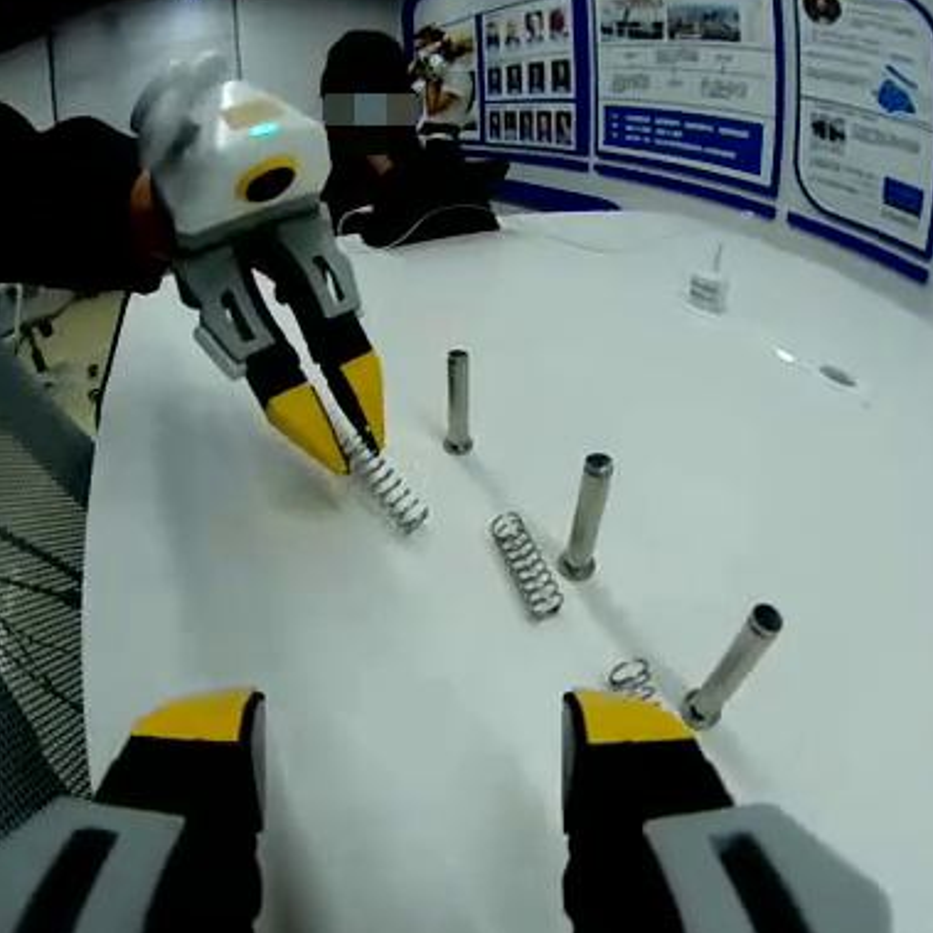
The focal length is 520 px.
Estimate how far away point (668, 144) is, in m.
2.03
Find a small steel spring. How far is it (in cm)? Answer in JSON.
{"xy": [382, 478], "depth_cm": 24.3}
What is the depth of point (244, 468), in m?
0.28
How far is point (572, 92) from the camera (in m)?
2.43
